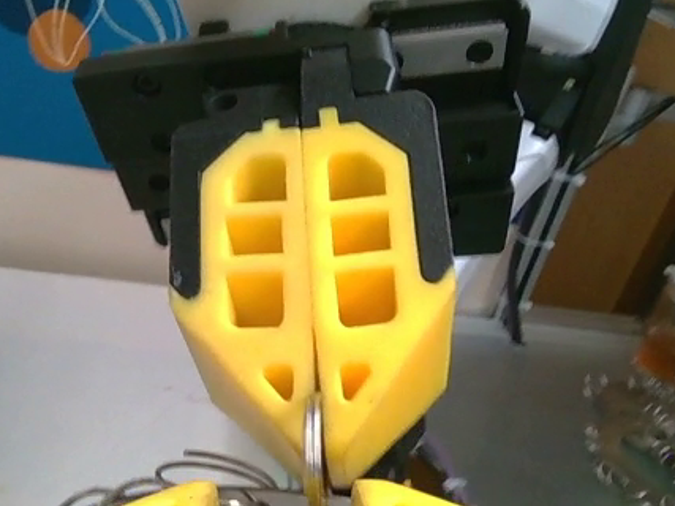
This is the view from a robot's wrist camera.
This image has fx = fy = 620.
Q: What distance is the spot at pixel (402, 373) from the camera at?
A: 10 cm
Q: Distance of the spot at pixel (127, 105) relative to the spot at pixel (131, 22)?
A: 54 cm
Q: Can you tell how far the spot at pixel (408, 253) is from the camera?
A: 11 cm
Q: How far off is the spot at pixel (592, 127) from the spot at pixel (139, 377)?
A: 45 cm
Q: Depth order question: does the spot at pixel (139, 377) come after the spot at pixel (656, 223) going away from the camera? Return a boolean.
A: false
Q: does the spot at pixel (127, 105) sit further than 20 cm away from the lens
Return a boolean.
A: false
